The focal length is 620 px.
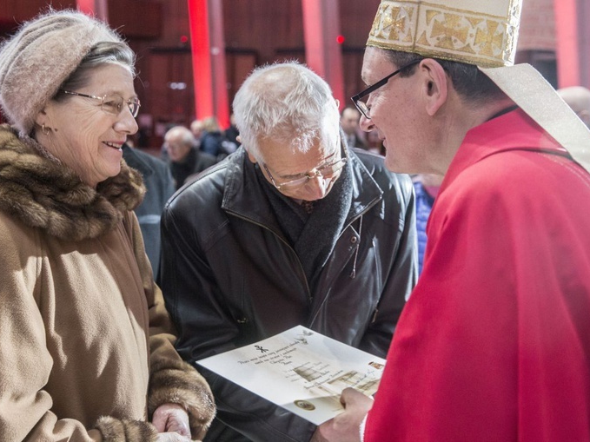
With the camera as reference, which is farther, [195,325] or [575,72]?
[575,72]

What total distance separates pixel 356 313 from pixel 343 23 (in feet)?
30.2

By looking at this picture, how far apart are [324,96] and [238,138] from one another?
31 centimetres

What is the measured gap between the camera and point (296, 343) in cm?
160

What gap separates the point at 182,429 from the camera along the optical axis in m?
1.62

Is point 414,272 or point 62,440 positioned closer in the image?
point 62,440

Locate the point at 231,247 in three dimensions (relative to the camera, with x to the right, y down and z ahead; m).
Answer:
(-0.19, 0.08, 1.87)

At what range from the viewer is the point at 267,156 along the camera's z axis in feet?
6.00

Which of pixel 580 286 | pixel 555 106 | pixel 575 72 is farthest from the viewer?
pixel 575 72

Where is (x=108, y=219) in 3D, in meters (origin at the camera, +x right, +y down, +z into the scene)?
(-0.47, 0.00, 1.55)

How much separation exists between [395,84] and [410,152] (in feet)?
0.46

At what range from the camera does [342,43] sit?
10.7 m

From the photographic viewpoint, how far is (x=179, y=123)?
11356 mm

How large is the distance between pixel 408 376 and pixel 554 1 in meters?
5.66

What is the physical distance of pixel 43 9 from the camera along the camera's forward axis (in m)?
1.93

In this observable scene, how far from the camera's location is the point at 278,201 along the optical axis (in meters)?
1.90

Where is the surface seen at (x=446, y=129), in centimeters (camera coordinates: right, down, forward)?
(29, -18, 120)

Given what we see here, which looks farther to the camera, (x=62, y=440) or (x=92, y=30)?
(x=92, y=30)

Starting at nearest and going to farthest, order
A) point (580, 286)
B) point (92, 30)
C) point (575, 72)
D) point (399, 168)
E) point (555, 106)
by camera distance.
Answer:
point (580, 286)
point (555, 106)
point (399, 168)
point (92, 30)
point (575, 72)

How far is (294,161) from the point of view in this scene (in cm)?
180

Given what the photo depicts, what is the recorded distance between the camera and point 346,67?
1098cm

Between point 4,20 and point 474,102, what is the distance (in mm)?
8620

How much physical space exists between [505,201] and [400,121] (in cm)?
36
